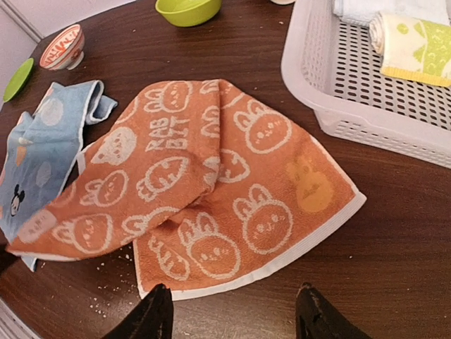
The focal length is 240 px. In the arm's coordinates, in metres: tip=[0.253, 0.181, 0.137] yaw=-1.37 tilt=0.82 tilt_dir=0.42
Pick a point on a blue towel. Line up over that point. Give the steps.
Blue towel: at (46, 140)
Where the gripper would land: (263, 276)
Offset right in the picture ≈ -0.329 m
Offset up in the picture ≈ 0.177 m
Picture right, in the arm's axes = (cos(yaw), sin(yaw)) = (cos(-1.37), sin(-1.37)) = (0.199, -0.980)
Picture up, in the arm's axes = (-sin(yaw), cos(yaw)) = (0.980, 0.199)
Move = offset right × picture right + offset up × picture up = -0.329 × (0.199, -0.980) + 0.177 × (0.980, 0.199) = (0.108, 0.358) m
New position = tip + move = (0.253, 0.181) + (0.108, 0.358) = (0.361, 0.539) m
Length of the move = √(0.108² + 0.358²) = 0.374 m
Lined up already (within 0.02 m)? 0.374 ≥ 0.02, so no
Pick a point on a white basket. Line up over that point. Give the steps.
White basket: at (331, 63)
Where the gripper would land: (263, 276)
Offset right in the picture ≈ 0.102 m
Offset up in the picture ≈ 0.226 m
Picture right, in the arm's axes = (cos(yaw), sin(yaw)) = (cos(-1.37), sin(-1.37)) = (0.199, -0.980)
Picture up, in the arm's axes = (-sin(yaw), cos(yaw)) = (0.980, 0.199)
Move = offset right × picture right + offset up × picture up = 0.102 × (0.199, -0.980) + 0.226 × (0.980, 0.199) = (0.242, -0.055) m
New position = tip + move = (0.253, 0.181) + (0.242, -0.055) = (0.495, 0.126) m
Length of the move = √(0.242² + (-0.055)²) = 0.248 m
Lined up already (within 0.02 m)? 0.248 ≥ 0.02, so no
